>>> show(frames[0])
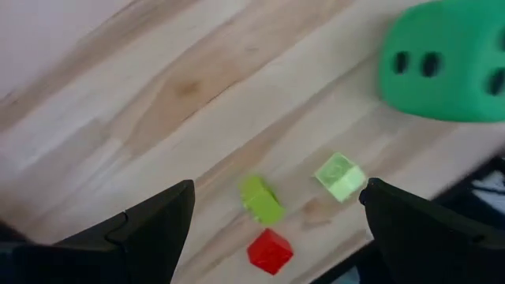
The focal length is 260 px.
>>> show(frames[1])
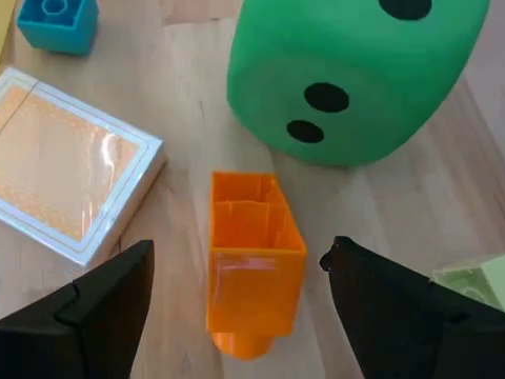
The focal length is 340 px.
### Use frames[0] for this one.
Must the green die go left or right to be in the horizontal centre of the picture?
Left

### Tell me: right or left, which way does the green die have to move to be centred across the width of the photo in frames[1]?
Left

